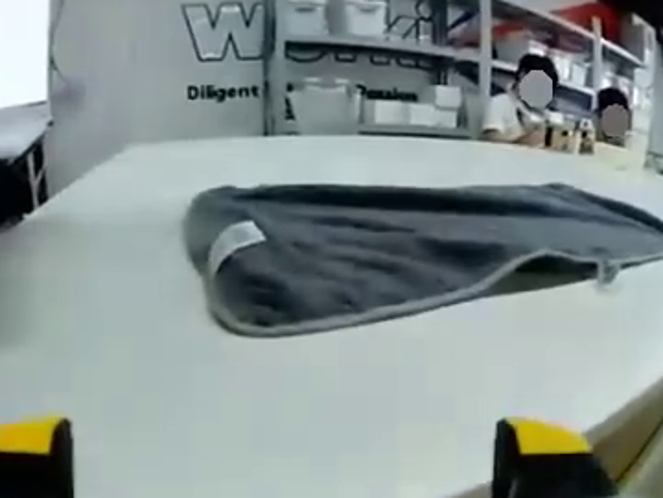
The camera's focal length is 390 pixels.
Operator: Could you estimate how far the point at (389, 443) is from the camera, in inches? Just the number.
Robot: 6.1
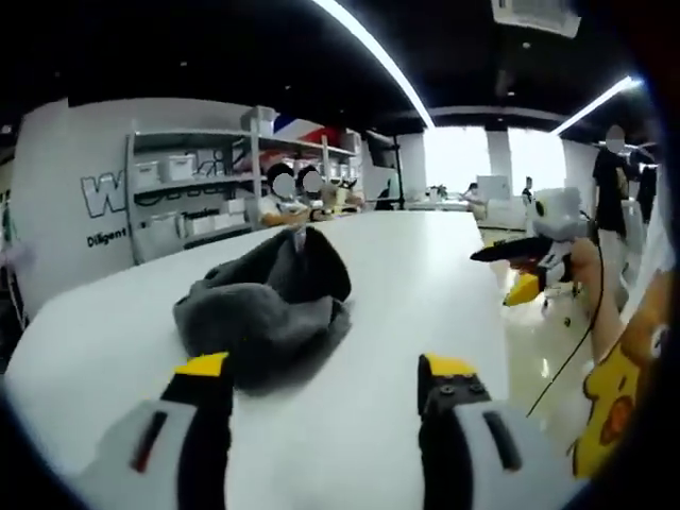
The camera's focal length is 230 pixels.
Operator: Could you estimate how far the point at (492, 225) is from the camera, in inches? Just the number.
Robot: 185.9
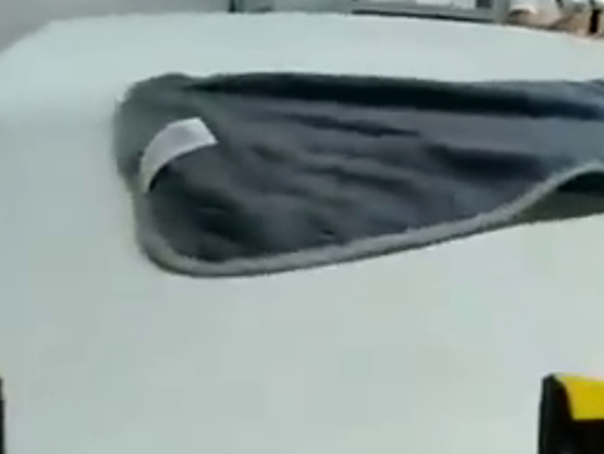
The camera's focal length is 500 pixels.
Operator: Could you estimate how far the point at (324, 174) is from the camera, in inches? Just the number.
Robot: 11.2
